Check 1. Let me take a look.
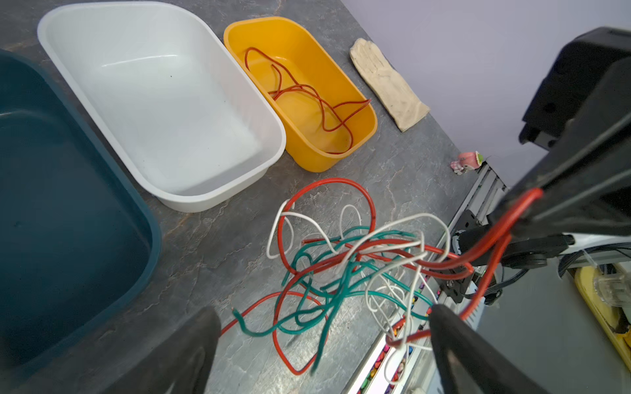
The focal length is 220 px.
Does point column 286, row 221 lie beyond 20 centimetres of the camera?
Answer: Yes
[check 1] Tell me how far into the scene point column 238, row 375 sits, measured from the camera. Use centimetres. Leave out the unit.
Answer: 22.3
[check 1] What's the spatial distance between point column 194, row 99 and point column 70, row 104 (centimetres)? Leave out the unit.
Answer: 13.9
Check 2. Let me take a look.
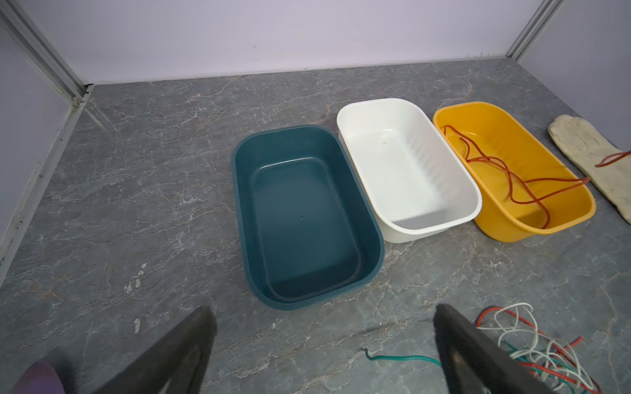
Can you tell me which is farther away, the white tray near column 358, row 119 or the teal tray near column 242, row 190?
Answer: white tray
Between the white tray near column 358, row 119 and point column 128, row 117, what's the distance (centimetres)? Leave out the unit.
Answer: 45.0
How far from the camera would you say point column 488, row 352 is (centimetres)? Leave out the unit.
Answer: 6.2
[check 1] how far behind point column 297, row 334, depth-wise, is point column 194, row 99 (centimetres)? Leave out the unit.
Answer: 5.7
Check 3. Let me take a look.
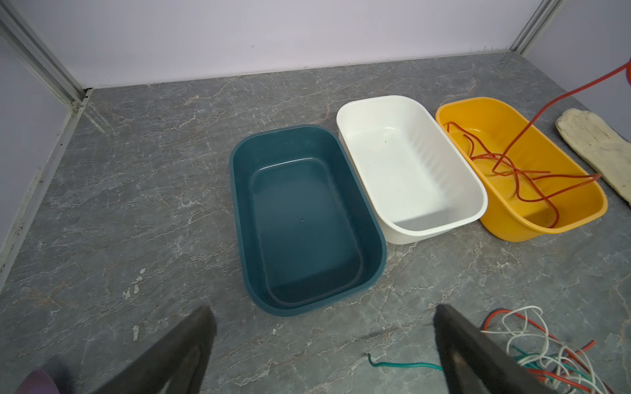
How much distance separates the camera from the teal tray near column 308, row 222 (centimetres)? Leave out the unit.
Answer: 33.6
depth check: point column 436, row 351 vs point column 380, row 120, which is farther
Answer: point column 380, row 120
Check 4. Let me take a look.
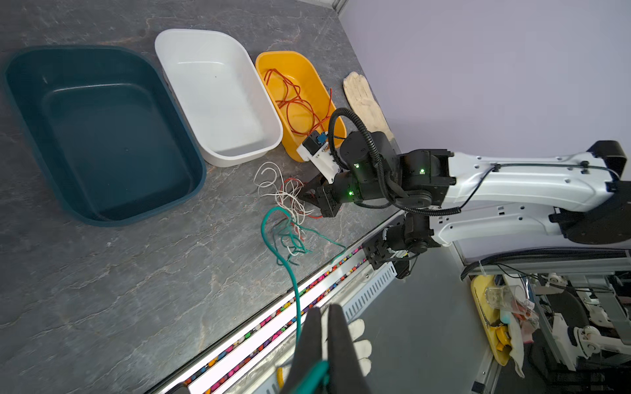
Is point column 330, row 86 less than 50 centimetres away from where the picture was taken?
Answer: No
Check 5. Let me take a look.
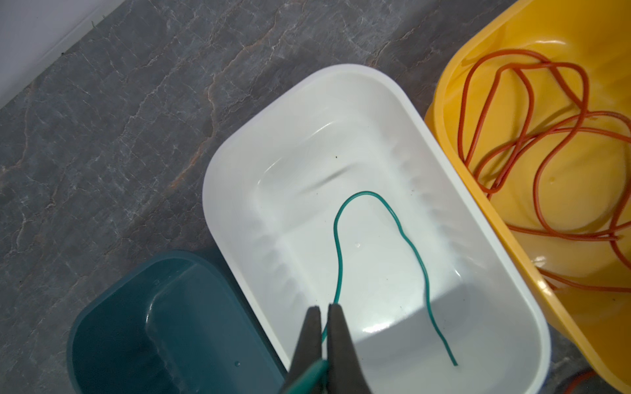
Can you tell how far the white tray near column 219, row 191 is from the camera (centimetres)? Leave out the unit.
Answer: 17.5
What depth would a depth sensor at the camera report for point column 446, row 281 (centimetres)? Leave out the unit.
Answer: 20.3
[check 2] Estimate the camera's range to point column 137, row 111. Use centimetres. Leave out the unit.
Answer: 44.5
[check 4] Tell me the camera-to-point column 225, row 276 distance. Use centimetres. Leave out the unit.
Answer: 38.3
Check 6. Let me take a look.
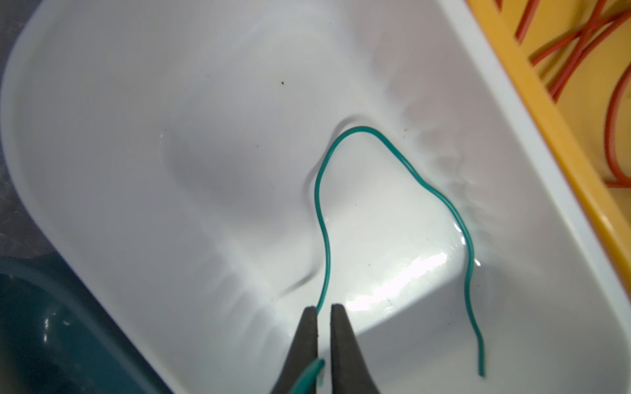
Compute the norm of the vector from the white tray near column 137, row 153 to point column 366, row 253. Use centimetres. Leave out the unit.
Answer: 14.9
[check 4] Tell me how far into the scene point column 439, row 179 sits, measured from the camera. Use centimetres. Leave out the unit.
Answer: 32.6
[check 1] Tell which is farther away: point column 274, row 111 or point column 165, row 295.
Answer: point column 274, row 111
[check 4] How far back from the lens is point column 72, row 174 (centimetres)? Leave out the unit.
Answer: 31.0
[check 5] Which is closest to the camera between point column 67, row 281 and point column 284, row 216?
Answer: point column 284, row 216
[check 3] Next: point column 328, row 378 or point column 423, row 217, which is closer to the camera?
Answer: point column 328, row 378
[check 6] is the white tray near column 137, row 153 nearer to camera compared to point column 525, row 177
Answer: No
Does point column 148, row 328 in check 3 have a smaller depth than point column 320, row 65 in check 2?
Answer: Yes
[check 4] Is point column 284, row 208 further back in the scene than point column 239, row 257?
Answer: Yes
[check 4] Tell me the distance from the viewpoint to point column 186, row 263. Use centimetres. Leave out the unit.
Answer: 35.8
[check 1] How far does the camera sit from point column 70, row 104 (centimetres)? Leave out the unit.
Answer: 19.4
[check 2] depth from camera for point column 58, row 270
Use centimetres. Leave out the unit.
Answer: 28.9
